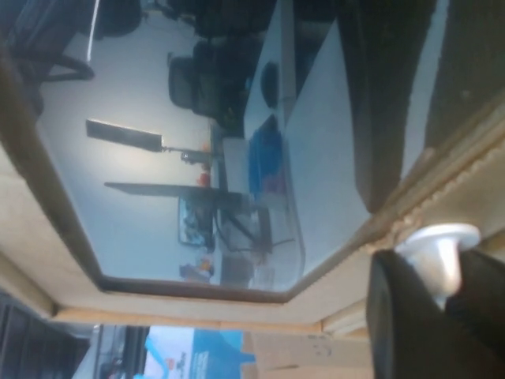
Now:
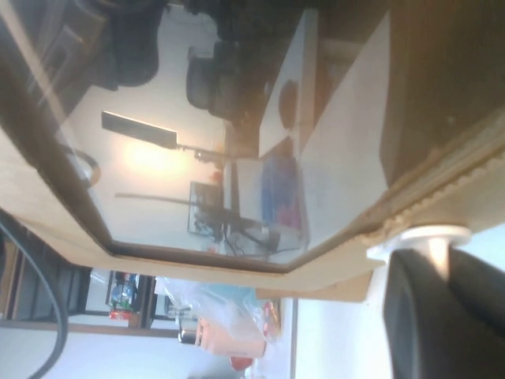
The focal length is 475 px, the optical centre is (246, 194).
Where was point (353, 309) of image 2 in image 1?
out of view
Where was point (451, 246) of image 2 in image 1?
moved
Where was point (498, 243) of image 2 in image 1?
out of view
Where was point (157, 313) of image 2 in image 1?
out of view
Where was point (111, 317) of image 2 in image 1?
out of view
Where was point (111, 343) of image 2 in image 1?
out of view
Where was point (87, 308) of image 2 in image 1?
out of view
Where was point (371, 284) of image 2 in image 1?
out of view
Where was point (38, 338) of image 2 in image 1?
out of view
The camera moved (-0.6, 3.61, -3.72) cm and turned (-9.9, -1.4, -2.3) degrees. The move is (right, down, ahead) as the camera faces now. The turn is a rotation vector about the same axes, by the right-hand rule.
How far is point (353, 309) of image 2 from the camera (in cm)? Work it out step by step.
Match in image 1: out of view, so can't triangulate
Depth by eye ≈ 63.6 cm
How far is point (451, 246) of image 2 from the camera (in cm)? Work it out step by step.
Match in image 1: it moved, so can't triangulate
Depth by eye ≈ 11.4 cm
